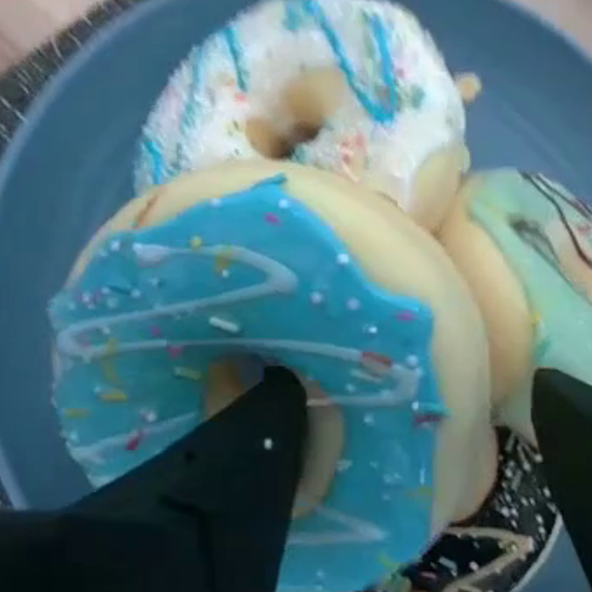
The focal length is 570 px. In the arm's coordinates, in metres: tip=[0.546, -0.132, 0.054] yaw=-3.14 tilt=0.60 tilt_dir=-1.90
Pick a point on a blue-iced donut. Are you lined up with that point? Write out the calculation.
Blue-iced donut: at (181, 331)
Where the gripper would land if lowered vertically: (421, 390)
Error right in the image ≈ -0.044 m
Error up in the image ≈ 0.009 m
Image right, in the arm's axes = (cos(yaw), sin(yaw)) = (cos(-3.14), sin(-3.14)) = (-1.000, -0.002)
Image up, in the arm's axes = (-sin(yaw), cos(yaw)) = (0.002, -1.000)
Move = error right × image right + error up × image up = -0.044 × (-1.000, -0.002) + 0.009 × (0.002, -1.000) = (0.044, -0.009) m
Target = tip + move = (0.546, -0.132) + (0.044, -0.009) = (0.590, -0.141) m
Length of the move = √(0.044² + (-0.009)²) = 0.045 m
Lined up (within 0.02 m)? 0.045 ≥ 0.02, so no
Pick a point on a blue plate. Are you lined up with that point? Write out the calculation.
Blue plate: at (9, 307)
Where the gripper would land if lowered vertically: (421, 390)
Error right in the image ≈ -0.086 m
Error up in the image ≈ 0.018 m
Image right, in the arm's axes = (cos(yaw), sin(yaw)) = (cos(-3.14), sin(-3.14)) = (-1.000, -0.002)
Image up, in the arm's axes = (-sin(yaw), cos(yaw)) = (0.002, -1.000)
Move = error right × image right + error up × image up = -0.086 × (-1.000, -0.002) + 0.018 × (0.002, -1.000) = (0.086, -0.018) m
Target = tip + move = (0.546, -0.132) + (0.086, -0.018) = (0.632, -0.150) m
Length of the move = √(0.086² + (-0.018)²) = 0.088 m
Lined up (within 0.02 m)? 0.088 ≥ 0.02, so no
